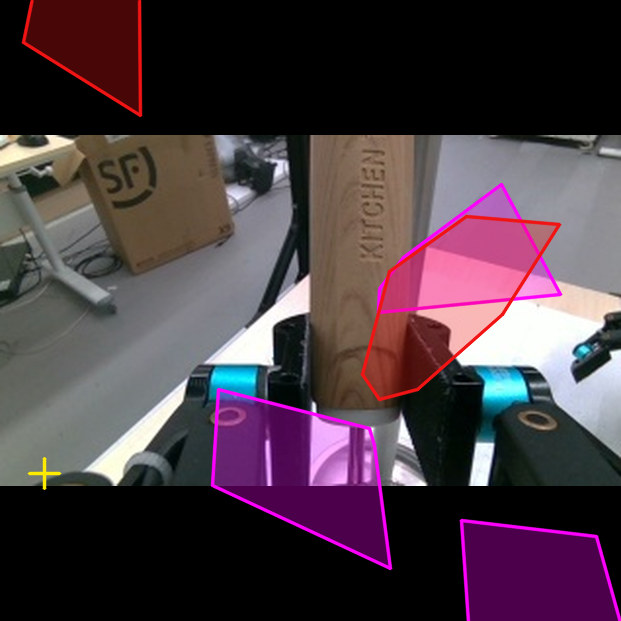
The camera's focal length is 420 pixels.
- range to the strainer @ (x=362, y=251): 9 cm
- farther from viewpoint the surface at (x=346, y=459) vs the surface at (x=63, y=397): the surface at (x=63, y=397)
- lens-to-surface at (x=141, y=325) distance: 161 cm
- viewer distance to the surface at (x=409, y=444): 44 cm
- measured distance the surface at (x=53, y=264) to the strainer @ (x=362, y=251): 202 cm
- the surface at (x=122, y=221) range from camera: 174 cm
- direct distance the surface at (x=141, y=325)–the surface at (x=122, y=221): 46 cm
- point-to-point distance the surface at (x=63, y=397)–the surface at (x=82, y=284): 56 cm
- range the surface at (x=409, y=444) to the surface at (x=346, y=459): 7 cm
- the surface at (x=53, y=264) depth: 179 cm
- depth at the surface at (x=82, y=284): 172 cm
